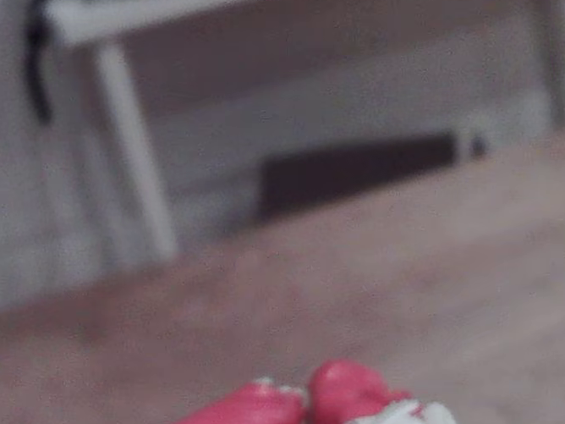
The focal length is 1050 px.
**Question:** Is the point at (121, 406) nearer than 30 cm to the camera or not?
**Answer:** No

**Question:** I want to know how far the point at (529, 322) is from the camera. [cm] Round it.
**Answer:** 46 cm

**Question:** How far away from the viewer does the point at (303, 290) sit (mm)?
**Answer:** 511 mm

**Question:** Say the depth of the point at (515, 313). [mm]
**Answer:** 466 mm

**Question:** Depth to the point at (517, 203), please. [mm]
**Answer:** 546 mm

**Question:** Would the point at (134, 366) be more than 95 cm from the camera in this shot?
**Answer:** No

